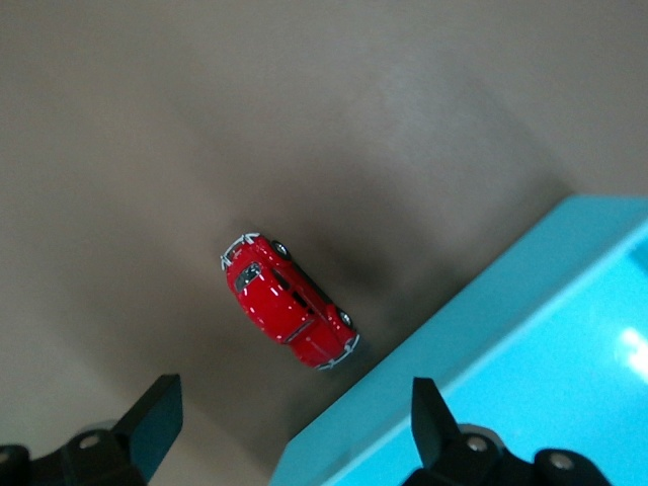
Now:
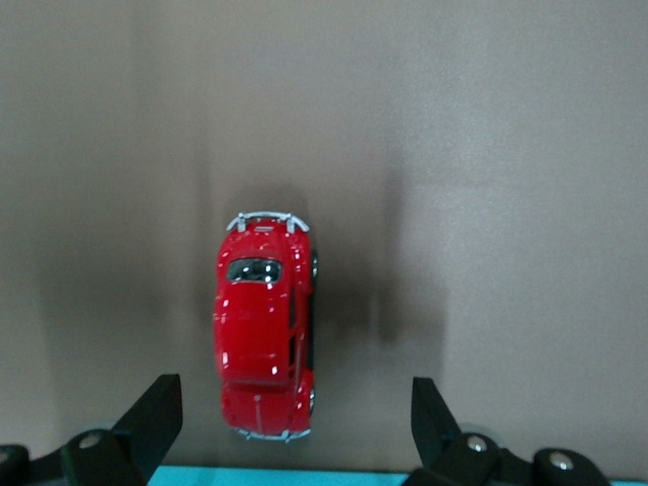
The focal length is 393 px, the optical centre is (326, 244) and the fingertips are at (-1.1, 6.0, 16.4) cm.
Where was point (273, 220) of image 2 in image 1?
[239, 244]
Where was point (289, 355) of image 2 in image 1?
[300, 302]
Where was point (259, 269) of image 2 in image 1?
[250, 274]
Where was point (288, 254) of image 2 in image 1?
[258, 256]
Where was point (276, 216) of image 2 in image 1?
[238, 241]
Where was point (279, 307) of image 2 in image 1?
[273, 282]
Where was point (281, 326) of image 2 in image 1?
[281, 292]
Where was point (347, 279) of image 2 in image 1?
[307, 239]
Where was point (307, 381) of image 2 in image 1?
[331, 310]
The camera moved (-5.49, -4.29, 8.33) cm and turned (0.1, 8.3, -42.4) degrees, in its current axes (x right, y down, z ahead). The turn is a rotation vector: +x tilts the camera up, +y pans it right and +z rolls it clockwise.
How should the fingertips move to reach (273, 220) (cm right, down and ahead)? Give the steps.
In image 1: (239, 244)
Lens distortion: small
With the camera's turn undone = (239, 244) rotated by (-0.1, -8.3, 42.4) degrees = (206, 163)
Disparity in x = 206 - 273 = -67 px
Pixels from centre = 206 - 326 = -120 px
Depth = (focal length * move right - pixels from centre * move ahead) / disparity = (393 * (-5.49) - (-120) * 8.33) / (-67) = (-2157.57 - (-999.6)) / (-67) = -1157.97 / (-67) = 17.3 cm
Right of the camera = (x - centre x) * depth / focal length = (273 - 326) * 17.3 / 393 = -2.3 cm
Down from the camera = (y - centre y) * depth / focal length = (220 - 244) * 17.3 / 393 = -1.1 cm
Offset = (right, down, depth) - fingertips = (-2.3, -1.1, 17.3) - (-1.1, 6.0, 16.4) = (-1.2, -7.1, 0.9) cm
Would the fingertips close on that exact spot? no
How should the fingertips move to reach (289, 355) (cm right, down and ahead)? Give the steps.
In image 1: (300, 302)
Lens distortion: small
With the camera's turn undone = (300, 302) rotated by (-0.1, -8.3, 42.4) degrees = (213, 250)
Disparity in y = 250 - 355 = -105 px
Pixels from centre = 250 - 244 = 6 px
Depth = (focal length * move down - pixels from centre * move ahead) / disparity = (393 * (-4.29) - 6 * 8.33) / (-105) = (-1685.97 - 49.98) / (-105) = -1735.95 / (-105) = 16.5 cm
Right of the camera = (x - centre x) * depth / focal length = (289 - 326) * 16.5 / 393 = -1.6 cm
Down from the camera = (y - centre y) * depth / focal length = (355 - 244) * 16.5 / 393 = 4.7 cm
Offset = (right, down, depth) - fingertips = (-1.6, 4.7, 16.5) - (-1.1, 6.0, 16.4) = (-0.5, -1.3, 0.1) cm
Would the fingertips close on that exact spot? maybe
